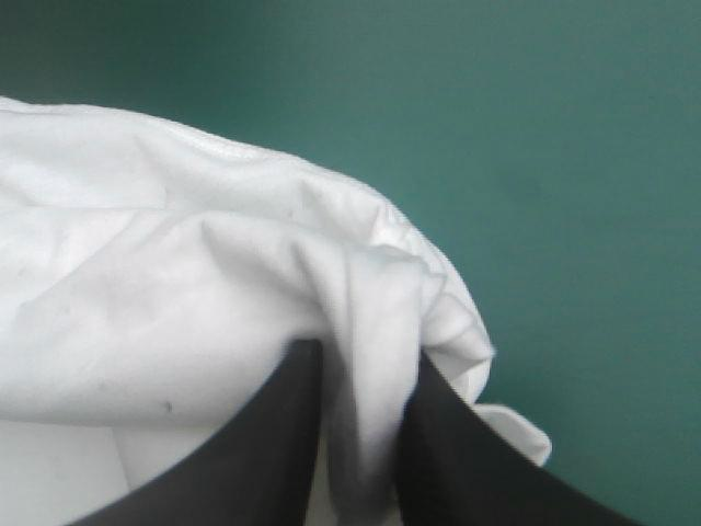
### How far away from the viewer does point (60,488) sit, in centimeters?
about 16.0 centimeters

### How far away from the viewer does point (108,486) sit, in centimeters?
about 15.7 centimeters

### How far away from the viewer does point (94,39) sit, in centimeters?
about 19.2 centimeters

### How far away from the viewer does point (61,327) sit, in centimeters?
about 14.7 centimeters

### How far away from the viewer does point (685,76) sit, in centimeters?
about 17.1 centimeters

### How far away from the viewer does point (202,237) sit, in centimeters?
about 14.8 centimeters

